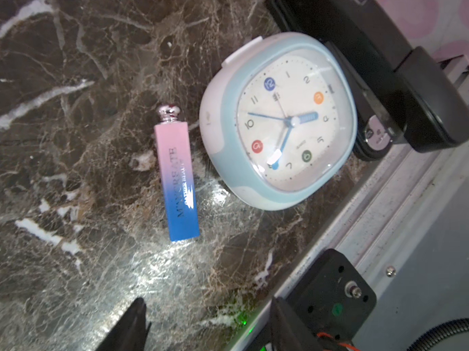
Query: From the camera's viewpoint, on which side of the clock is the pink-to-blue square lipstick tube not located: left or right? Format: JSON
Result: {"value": "right"}
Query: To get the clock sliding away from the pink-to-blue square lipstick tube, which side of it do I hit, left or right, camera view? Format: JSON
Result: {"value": "left"}
